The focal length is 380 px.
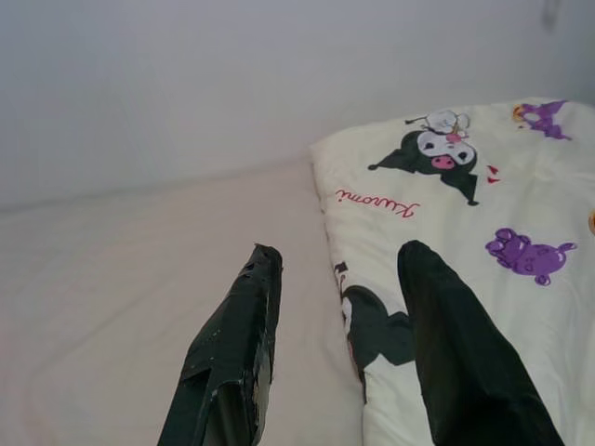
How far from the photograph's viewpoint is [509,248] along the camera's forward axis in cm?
56.1

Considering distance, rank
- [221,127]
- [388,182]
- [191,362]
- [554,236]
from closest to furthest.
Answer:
[191,362], [554,236], [388,182], [221,127]

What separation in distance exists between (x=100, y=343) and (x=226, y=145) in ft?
1.611

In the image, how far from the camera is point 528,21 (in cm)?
83.8

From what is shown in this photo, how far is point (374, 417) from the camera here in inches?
15.90

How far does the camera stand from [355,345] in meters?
0.474

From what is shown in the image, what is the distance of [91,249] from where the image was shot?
834 millimetres

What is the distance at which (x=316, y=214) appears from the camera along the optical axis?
78.1 centimetres

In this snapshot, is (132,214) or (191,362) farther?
(132,214)

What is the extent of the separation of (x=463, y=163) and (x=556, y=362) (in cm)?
41.8

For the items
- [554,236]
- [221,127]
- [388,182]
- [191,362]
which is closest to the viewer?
[191,362]

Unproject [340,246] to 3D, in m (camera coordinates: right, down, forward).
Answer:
(0.061, 0.039, 0.610)

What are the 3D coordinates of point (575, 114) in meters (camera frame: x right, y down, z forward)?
(0.565, -0.223, 0.792)

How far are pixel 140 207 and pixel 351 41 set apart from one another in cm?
61.2

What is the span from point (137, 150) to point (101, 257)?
25.8 cm

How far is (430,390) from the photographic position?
77 millimetres

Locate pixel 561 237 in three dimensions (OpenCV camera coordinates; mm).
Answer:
(384, 23, 566)

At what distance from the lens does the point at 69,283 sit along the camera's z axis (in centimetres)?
78.2

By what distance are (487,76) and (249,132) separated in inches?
22.39

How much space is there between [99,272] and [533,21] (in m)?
1.078

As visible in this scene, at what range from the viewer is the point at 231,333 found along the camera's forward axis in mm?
69

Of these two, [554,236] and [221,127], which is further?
[221,127]

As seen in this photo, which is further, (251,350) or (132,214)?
(132,214)
